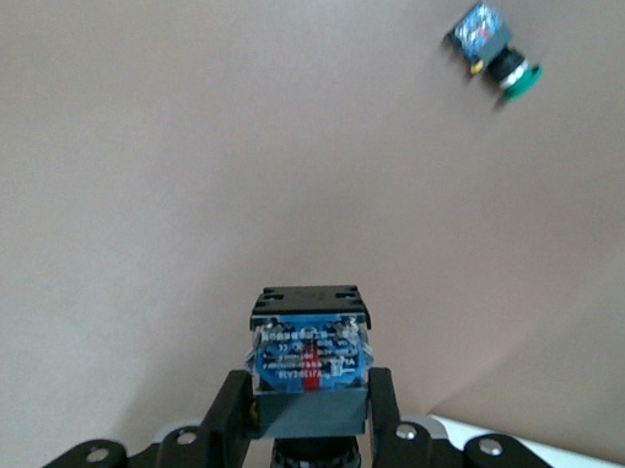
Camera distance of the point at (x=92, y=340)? About 47 cm from the camera.
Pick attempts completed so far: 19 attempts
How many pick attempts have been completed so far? 19 pick attempts have been completed so far.
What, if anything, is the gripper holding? Nothing visible
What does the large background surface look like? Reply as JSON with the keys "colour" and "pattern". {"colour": "greyish beige", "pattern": "plain"}
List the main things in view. Black gripper parts, blue circuit-board module, small green-ended device, plain beige surface
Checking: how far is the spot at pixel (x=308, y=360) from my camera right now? Roughly 14 cm.
